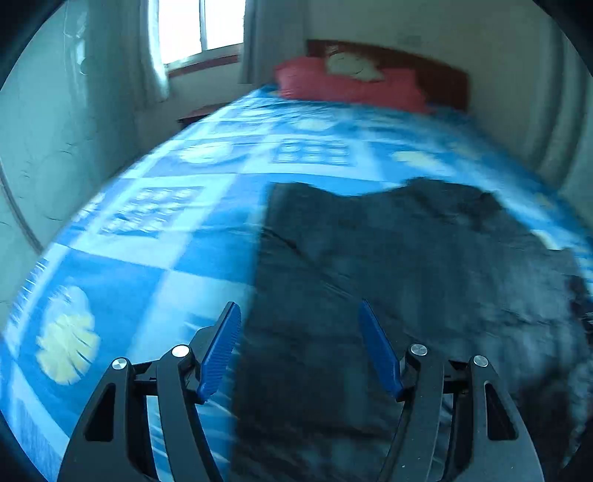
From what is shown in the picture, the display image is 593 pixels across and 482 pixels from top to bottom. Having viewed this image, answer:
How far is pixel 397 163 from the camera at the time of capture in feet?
1.281

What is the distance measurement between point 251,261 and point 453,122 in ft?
4.165

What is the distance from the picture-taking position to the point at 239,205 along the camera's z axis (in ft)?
0.921

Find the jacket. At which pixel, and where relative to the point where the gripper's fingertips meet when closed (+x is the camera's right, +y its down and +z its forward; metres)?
[408, 282], offset (0.084, -0.008, 0.027)

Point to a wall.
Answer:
[56, 148]

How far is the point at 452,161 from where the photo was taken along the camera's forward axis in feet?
1.414

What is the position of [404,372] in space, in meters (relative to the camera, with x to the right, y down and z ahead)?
(0.036, 0.044, 0.063)

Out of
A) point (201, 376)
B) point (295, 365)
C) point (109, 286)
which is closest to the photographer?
point (201, 376)

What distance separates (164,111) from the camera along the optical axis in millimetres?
1413

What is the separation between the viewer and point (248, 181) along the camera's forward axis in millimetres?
329

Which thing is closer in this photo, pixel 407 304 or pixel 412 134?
pixel 407 304

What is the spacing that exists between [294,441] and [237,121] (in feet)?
2.494

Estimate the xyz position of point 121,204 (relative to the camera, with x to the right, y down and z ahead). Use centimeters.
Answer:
(-30.7, -7.3, 29.7)

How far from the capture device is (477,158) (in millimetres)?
476

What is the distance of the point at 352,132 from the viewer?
52.5 cm

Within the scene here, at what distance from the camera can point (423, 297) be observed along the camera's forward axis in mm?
148

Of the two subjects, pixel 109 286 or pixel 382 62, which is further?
pixel 382 62

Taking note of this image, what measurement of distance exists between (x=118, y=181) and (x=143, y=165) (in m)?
0.075

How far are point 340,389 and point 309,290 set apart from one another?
7.2 cm
